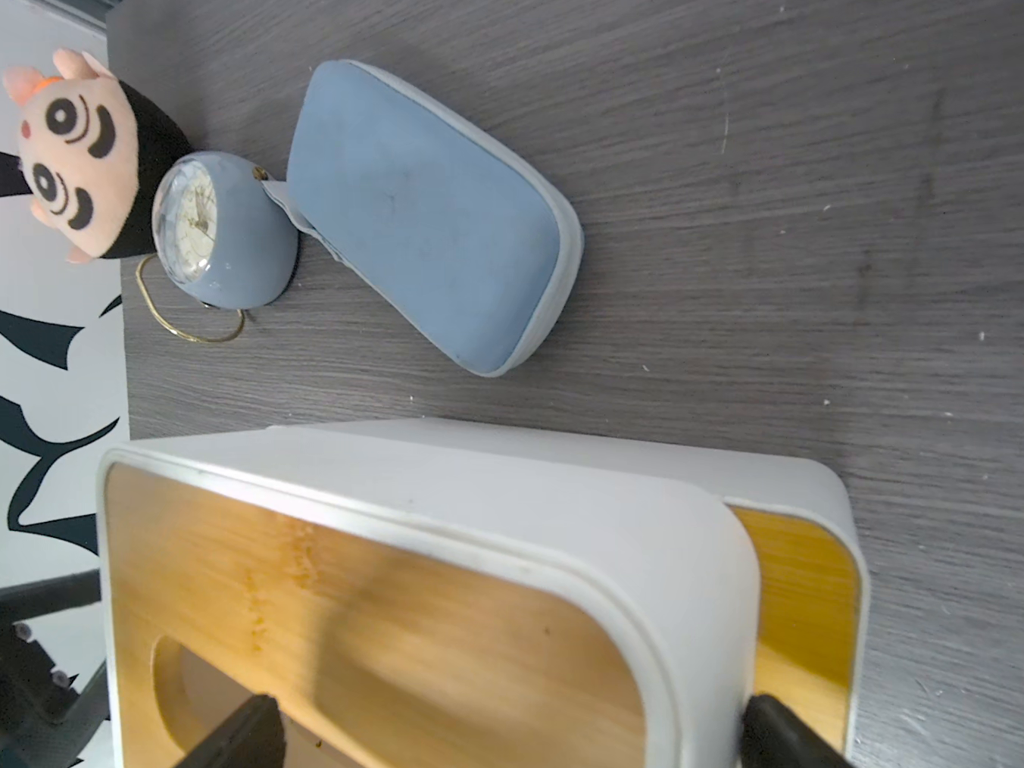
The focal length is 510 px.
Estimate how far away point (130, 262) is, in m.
0.464
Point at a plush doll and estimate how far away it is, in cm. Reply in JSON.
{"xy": [100, 142], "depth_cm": 32.7}
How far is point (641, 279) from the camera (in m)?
0.213
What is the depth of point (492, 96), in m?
0.246
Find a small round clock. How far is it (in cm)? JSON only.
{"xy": [226, 239], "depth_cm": 29.5}
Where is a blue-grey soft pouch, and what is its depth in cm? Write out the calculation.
Pixel: (423, 204)
Edge pixels: (363, 278), (489, 136)
Apparent size = √((489 - 363)² + (278 - 136)²) = 190 px
Real size ≈ 8.7 cm
Distance = focal length × real size / apparent size = 510 × 8.7 / 190 = 23.4 cm
